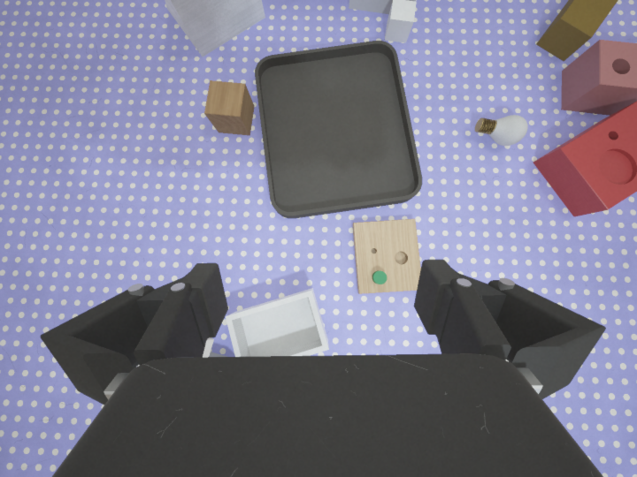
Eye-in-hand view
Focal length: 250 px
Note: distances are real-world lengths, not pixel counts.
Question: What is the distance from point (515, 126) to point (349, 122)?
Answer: 15.9 centimeters

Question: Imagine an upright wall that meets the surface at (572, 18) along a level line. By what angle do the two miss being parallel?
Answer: 90 deg

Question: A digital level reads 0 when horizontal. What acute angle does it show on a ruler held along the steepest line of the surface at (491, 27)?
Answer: 0 deg

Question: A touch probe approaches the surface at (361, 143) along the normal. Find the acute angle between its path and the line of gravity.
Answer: 0 deg

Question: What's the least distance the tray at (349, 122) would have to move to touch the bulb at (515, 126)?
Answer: 6.4 centimeters

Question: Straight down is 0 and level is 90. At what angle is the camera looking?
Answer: 7 deg

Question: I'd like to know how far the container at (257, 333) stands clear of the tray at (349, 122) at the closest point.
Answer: 7.3 centimeters

